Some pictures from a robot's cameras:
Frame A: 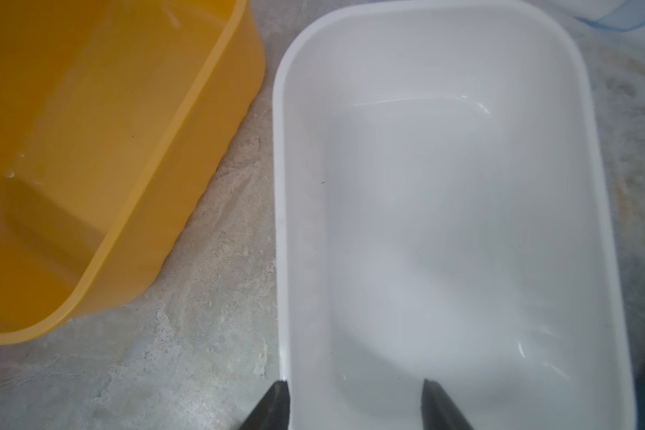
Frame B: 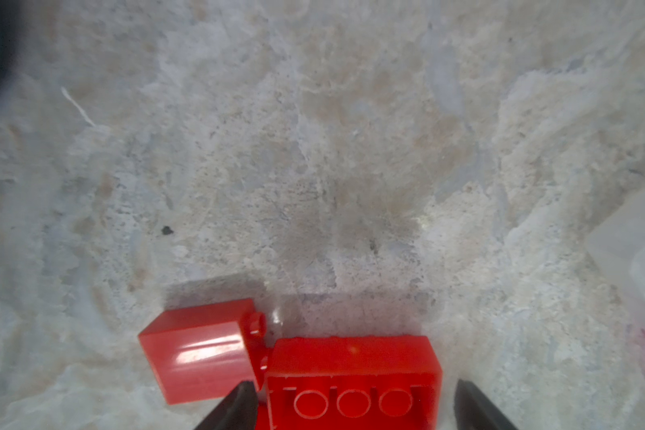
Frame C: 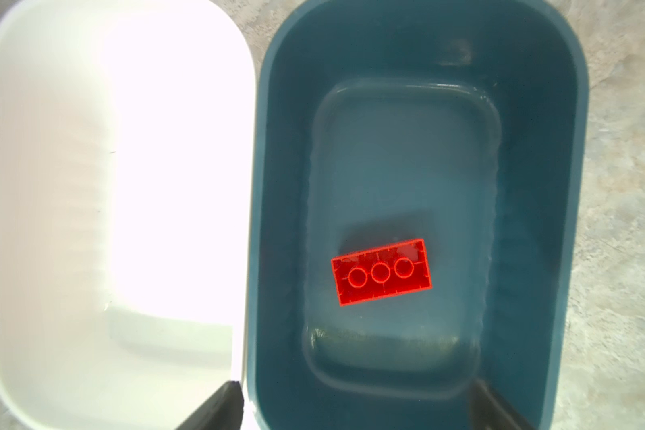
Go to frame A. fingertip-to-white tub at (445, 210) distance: 0.142 metres
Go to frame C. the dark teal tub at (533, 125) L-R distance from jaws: 0.106 metres right
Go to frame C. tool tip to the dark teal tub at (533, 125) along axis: 0.107 metres
